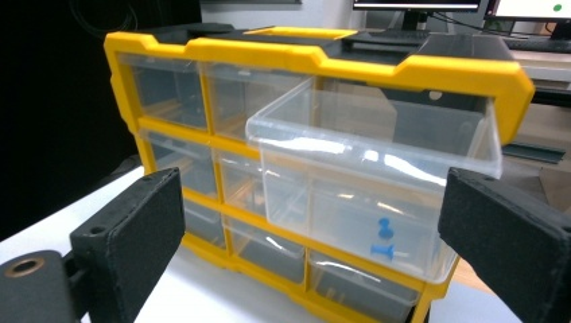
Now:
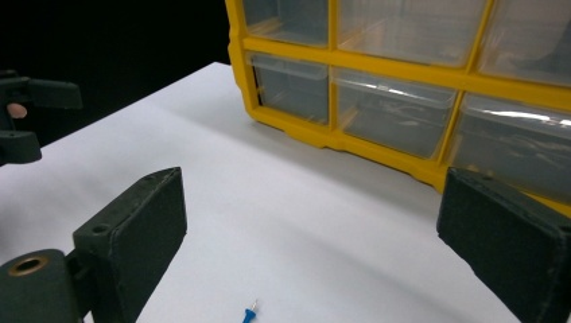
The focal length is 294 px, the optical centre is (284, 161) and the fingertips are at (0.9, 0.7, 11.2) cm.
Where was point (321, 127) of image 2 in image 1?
[221, 250]
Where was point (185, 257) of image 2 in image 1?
out of view
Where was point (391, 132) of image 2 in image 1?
[271, 261]
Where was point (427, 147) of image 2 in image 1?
[297, 274]
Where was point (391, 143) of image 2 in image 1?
[273, 270]
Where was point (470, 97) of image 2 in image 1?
[312, 253]
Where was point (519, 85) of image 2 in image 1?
[336, 251]
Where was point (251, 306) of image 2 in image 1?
out of view
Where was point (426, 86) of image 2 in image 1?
[286, 241]
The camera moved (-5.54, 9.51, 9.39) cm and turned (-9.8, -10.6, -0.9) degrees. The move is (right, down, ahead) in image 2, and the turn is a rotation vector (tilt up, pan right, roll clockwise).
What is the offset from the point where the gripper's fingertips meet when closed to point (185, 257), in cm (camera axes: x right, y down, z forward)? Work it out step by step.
Same point in image 1: out of view, so can't triangulate
Estimated depth ~ 26.3 cm
Right of the camera ~ -9.0 cm
Down from the camera ~ 8.7 cm
Offset = (right, down, depth) - fingertips = (-9.0, 8.7, 26.3) - (0.9, 0.7, 11.2) = (-9.9, 8.0, 15.1) cm
Between the fingers? no
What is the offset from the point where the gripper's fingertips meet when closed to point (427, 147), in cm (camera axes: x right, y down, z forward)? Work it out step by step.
Same point in image 1: (297, 274)
Lens distortion: small
With the camera's turn undone = (297, 274) rotated by (9.8, 10.6, 0.9) degrees = (349, 222)
Disparity in x = 349 - 427 = -78 px
Pixels from centre = 349 - 284 = 65 px
Depth = (focal length * move right - pixels from centre * move ahead) / disparity = (294 * (-5.54) - 65 * 9.39) / (-78) = (-1628.76 - 610.35) / (-78) = -2239.11 / (-78) = 28.7 cm
Right of the camera = (x - centre x) * depth / focal length = (427 - 284) * 28.7 / 294 = 14.0 cm
Down from the camera = (y - centre y) * depth / focal length = (147 - 161) * 28.7 / 294 = -1.4 cm
Offset = (right, down, depth) - fingertips = (14.0, -1.4, 28.7) - (0.9, 0.7, 11.2) = (13.1, -2.1, 17.5) cm
Between the fingers? no
